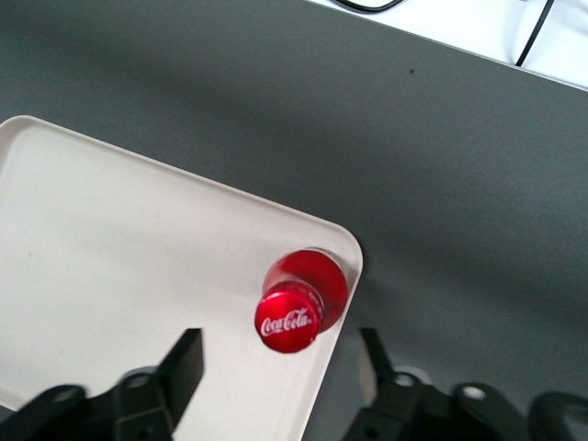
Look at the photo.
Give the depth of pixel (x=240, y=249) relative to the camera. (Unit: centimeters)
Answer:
The camera is 33.0 cm from pixel (x=240, y=249).
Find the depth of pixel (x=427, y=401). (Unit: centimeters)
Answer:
9.8 cm from the camera.
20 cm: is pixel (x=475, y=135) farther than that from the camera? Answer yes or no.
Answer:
Yes.
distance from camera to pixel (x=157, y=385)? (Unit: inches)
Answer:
Close to 4.1 in.
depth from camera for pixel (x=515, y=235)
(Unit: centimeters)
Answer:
Around 31.0 cm.
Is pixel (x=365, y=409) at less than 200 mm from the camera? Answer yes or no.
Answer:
Yes.
